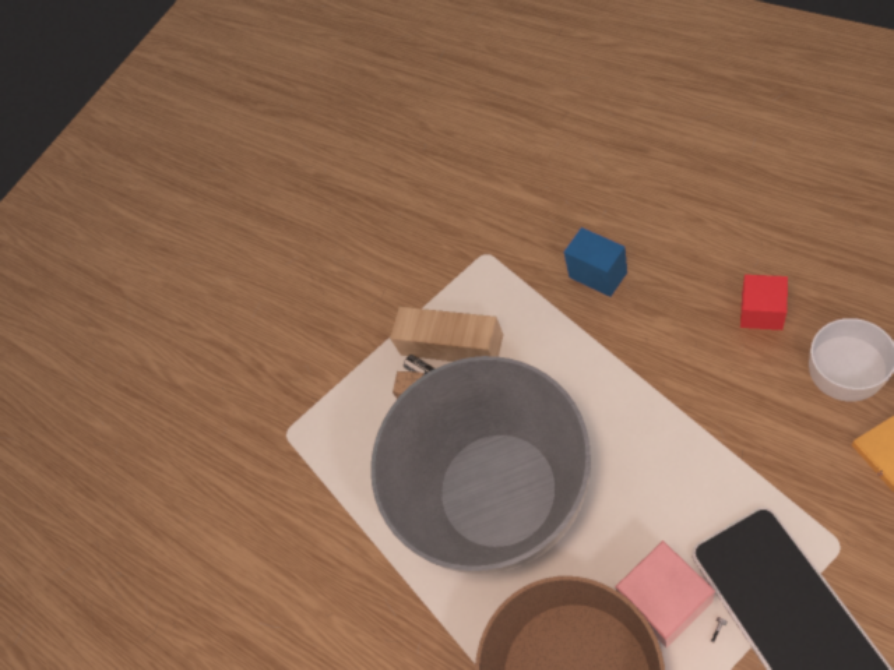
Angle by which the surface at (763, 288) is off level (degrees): 0
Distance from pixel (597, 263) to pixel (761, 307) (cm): 14
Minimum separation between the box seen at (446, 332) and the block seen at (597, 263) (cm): 8
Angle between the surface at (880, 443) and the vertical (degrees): 90
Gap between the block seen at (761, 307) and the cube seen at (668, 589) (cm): 20
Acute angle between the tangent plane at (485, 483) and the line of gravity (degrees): 90
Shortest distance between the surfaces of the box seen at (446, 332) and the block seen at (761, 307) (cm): 20
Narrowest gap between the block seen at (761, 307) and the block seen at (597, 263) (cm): 10
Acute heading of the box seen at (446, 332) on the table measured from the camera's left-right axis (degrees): 14
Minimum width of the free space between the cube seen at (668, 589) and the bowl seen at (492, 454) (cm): 5
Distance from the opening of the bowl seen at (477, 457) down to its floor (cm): 8
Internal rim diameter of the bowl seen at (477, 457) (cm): 15
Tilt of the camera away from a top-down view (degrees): 31
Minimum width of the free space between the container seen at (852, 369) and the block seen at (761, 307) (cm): 3
